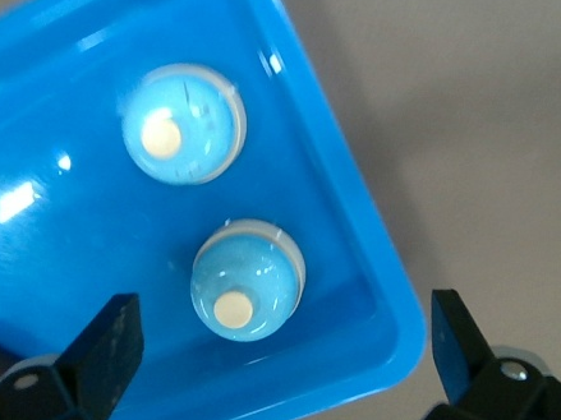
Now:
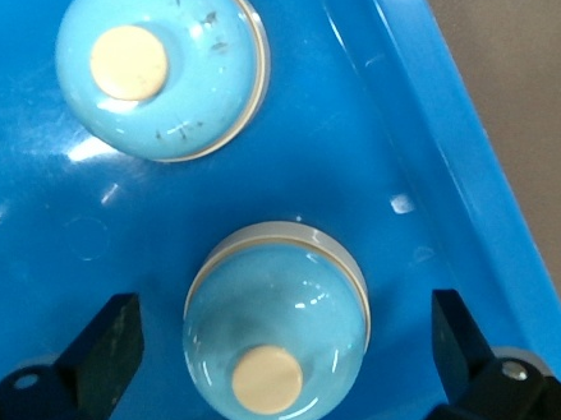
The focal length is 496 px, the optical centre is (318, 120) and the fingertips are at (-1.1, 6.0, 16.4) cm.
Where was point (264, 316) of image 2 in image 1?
[234, 276]
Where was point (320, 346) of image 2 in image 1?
[265, 293]
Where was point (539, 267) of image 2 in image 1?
[397, 260]
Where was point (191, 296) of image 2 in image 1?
[196, 261]
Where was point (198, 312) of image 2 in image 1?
[199, 271]
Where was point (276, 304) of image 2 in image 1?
[242, 269]
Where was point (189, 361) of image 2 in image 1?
[193, 299]
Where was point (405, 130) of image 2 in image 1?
[321, 169]
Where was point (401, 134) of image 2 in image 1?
[321, 170]
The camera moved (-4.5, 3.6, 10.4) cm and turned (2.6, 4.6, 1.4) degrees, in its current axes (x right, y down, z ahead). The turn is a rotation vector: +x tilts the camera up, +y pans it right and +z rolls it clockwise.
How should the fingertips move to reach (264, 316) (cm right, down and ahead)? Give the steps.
Match in image 1: (234, 276)
Lens distortion: small
Without the rotation = (234, 276) rotated by (-2.6, -4.6, -1.4) degrees = (195, 307)
Shift in x = 195 - 264 = -69 px
Pixels from centre = 195 - 318 = -123 px
Depth = (focal length * move right - pixels from centre * move ahead) / shift = (496 * (-4.5) - (-123) * 10.4) / (-69) = (-2232 - (-1279.2)) / (-69) = -952.8 / (-69) = 13.8 cm
Right of the camera = (x - centre x) * depth / focal length = (264 - 318) * 13.8 / 496 = -1.5 cm
Down from the camera = (y - centre y) * depth / focal length = (316 - 120) * 13.8 / 496 = 5.5 cm
From the fingertips = (right, down, depth) - fingertips = (-1.5, 5.5, 13.8) - (-1.1, 6.0, 16.4) = (-0.4, -0.5, -2.6) cm
Is that point where the fingertips would close? maybe
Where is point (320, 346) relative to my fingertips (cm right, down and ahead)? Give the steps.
Match in image 1: (265, 293)
Lens distortion: small
Without the rotation = (265, 293) rotated by (-2.6, -4.6, -1.4) degrees = (228, 323)
Shift in x = 228 - 320 = -92 px
Pixels from centre = 228 - 318 = -90 px
Depth = (focal length * move right - pixels from centre * move ahead) / shift = (496 * (-4.5) - (-90) * 10.4) / (-92) = (-2232 - (-936)) / (-92) = -1296 / (-92) = 14.1 cm
Right of the camera = (x - centre x) * depth / focal length = (320 - 318) * 14.1 / 496 = 0.1 cm
Down from the camera = (y - centre y) * depth / focal length = (346 - 120) * 14.1 / 496 = 6.4 cm
From the fingertips = (right, down, depth) - fingertips = (0.1, 6.4, 14.1) - (-1.1, 6.0, 16.4) = (1.2, 0.4, -2.3) cm
Is that point where the fingertips would close? yes
